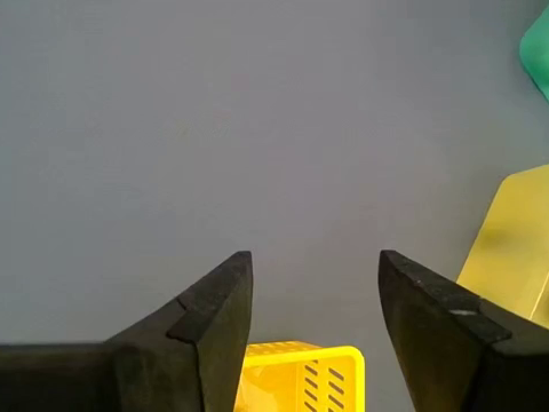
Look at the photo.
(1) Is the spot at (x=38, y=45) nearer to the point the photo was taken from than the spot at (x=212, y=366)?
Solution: No
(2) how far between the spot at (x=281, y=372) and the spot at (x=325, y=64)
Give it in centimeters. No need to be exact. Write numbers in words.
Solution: Nineteen centimetres
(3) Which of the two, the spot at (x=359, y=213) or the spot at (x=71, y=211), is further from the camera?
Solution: The spot at (x=359, y=213)
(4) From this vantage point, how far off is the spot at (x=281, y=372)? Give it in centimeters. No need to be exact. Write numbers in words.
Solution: Twenty-two centimetres
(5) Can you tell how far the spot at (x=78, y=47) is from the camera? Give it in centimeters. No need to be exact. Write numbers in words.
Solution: Twenty centimetres
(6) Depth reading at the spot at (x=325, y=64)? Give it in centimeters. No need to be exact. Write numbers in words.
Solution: Twenty-four centimetres
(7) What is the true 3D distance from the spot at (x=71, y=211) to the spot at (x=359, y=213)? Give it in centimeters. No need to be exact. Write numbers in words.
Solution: Seventeen centimetres
